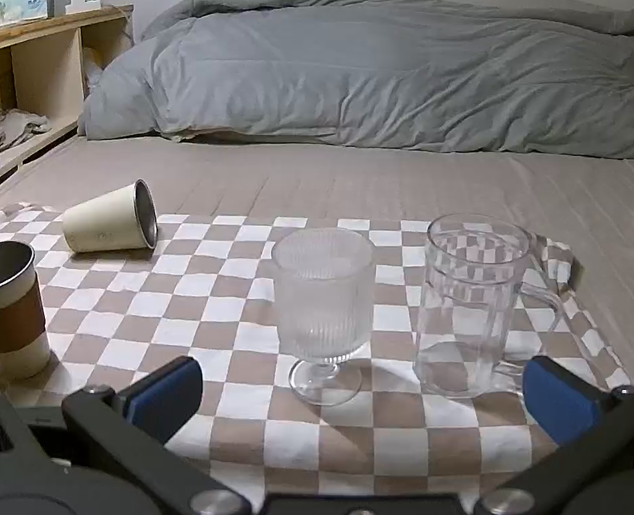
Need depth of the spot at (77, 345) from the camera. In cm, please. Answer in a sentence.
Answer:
The spot at (77, 345) has a depth from the camera of 42.8 cm.
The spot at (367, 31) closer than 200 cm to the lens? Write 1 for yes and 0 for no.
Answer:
1
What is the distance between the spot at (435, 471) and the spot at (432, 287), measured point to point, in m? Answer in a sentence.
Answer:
The straight-line distance between the spot at (435, 471) and the spot at (432, 287) is 0.136 m.
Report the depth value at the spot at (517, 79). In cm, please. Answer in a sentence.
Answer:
The spot at (517, 79) appears at a camera distance of 113.7 cm.
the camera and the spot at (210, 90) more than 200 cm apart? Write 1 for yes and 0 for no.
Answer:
0
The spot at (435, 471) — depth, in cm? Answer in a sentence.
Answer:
Measured from the camera, the spot at (435, 471) is 33.1 cm away.
